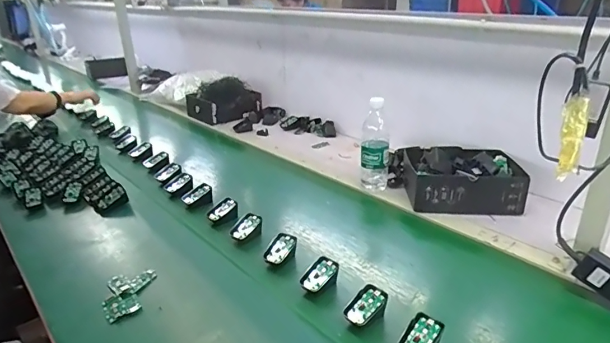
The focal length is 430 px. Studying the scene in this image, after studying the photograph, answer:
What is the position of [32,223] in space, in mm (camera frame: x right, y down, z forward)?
(-629, 121, 995)

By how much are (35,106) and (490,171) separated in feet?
4.76

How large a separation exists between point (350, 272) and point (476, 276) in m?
0.27

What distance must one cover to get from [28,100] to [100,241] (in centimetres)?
83.8

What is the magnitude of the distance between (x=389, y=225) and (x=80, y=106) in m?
1.39

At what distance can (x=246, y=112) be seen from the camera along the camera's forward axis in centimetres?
171.7

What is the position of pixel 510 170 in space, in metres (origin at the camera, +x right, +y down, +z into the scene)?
(0.484, -0.002, 1.015)

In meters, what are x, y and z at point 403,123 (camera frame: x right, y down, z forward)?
(0.368, -0.178, 1.605)

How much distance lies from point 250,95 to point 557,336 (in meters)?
1.31

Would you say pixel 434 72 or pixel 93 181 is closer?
pixel 93 181

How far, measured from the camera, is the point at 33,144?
1.33 m

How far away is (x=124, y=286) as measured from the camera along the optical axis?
74.5 cm

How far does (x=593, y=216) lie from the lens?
2.252ft

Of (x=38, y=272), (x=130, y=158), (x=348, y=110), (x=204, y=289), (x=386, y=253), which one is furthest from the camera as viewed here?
(x=348, y=110)

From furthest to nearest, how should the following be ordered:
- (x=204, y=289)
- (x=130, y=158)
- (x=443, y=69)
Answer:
(x=443, y=69) → (x=130, y=158) → (x=204, y=289)

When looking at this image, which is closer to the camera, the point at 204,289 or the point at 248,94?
the point at 204,289

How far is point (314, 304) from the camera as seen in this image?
71.0 cm

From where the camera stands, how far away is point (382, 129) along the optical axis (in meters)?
1.02

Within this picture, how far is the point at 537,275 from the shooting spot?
0.79 m

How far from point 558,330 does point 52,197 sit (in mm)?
1120

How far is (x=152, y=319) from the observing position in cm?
69.7

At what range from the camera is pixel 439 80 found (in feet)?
5.02

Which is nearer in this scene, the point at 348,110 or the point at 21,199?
the point at 21,199
